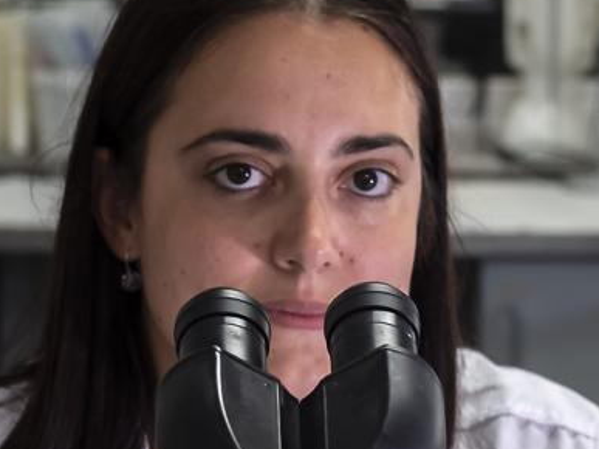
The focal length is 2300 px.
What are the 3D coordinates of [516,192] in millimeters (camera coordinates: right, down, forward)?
(345, -50, 3656)

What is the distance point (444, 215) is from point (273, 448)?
0.62m

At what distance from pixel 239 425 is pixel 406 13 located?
62 centimetres

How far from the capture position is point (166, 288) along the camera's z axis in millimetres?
1450

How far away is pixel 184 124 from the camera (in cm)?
144

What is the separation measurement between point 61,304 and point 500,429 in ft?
1.02

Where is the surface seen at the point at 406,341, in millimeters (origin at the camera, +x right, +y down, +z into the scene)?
(49, 54, 1050)

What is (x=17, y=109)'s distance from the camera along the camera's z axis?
381cm

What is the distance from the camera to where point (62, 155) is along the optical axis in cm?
357

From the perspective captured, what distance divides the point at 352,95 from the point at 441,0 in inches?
111

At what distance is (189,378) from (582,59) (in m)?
2.93

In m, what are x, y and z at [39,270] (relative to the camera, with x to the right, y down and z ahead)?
(-0.41, 0.07, 3.62)

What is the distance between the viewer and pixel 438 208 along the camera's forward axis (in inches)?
61.5

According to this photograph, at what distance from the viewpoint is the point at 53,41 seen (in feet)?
12.8

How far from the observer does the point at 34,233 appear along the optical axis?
10.8 ft

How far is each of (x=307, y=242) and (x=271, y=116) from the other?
0.31 feet

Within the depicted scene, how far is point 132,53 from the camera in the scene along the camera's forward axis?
149cm

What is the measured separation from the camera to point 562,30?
151 inches
